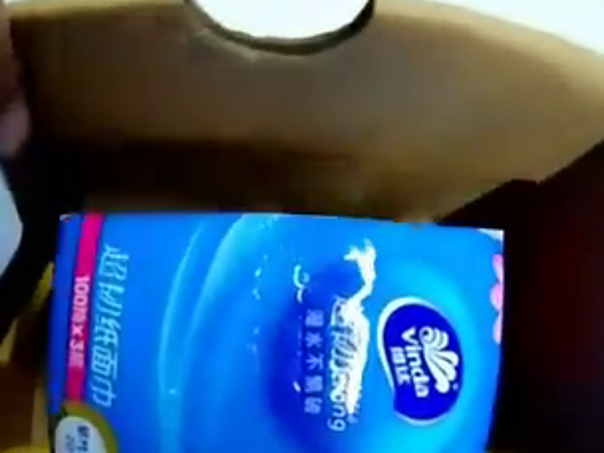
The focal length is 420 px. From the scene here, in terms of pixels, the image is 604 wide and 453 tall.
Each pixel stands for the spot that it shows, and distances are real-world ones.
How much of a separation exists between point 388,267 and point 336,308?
0.039 feet

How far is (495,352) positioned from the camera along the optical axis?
73 millimetres

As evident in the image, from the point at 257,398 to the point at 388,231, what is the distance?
3.7 centimetres

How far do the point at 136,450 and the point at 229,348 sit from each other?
0.025 metres

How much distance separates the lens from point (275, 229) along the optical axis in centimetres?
7.4

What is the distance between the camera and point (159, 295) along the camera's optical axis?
0.069m

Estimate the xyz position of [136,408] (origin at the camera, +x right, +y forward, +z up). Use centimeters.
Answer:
(-2.8, 6.3, -3.1)

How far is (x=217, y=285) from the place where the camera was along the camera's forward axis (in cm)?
7.0

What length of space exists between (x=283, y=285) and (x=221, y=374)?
0.019m

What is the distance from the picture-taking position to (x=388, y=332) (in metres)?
0.070

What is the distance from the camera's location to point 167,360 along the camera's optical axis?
0.066 metres

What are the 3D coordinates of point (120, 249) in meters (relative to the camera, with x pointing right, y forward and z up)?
(-0.032, 0.070, -0.004)

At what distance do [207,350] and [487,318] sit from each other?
0.052 m

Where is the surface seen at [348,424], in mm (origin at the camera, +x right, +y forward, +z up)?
(9, 65, -33)

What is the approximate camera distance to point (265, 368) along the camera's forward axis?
6.8 cm

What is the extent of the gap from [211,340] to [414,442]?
0.040 metres

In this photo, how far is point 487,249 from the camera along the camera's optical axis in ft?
0.255

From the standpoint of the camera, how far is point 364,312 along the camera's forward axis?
7.0 centimetres
